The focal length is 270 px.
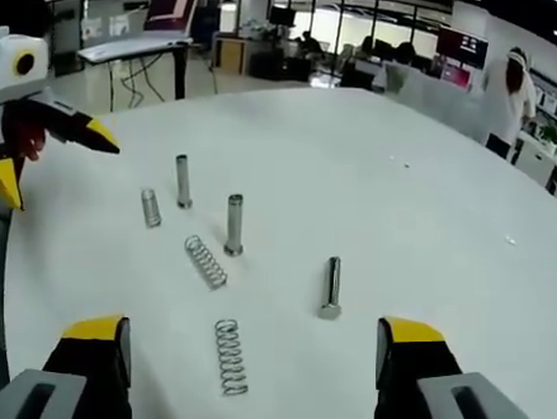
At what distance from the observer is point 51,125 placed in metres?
0.189

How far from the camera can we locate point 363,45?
4.163m

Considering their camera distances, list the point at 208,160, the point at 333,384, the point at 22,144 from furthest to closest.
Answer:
1. the point at 208,160
2. the point at 22,144
3. the point at 333,384

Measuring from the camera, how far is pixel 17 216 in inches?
8.21

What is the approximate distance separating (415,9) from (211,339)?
5.760 metres

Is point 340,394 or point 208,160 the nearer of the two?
point 340,394

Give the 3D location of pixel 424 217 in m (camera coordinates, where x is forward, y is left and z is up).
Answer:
(0.323, -0.196, -0.011)

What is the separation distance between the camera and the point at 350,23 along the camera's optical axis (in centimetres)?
437.9

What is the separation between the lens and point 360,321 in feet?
0.628

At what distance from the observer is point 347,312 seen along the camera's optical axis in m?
0.197

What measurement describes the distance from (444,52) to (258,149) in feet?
12.709

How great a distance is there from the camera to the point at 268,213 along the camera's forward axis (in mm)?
284

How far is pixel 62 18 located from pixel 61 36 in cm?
39.8

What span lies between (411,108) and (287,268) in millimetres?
1027

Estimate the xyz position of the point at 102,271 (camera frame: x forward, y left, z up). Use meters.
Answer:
(0.188, 0.147, -0.053)

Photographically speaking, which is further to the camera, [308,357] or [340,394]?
[308,357]

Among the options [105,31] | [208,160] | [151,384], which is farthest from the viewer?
[105,31]

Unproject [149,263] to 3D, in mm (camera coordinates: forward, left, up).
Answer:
(206, 109, -47)

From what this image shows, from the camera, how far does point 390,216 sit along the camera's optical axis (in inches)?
12.33

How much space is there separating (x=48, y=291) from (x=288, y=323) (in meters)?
0.200

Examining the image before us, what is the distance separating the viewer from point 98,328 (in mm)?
68

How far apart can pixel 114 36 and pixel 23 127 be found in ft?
18.486

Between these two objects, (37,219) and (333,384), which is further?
(37,219)
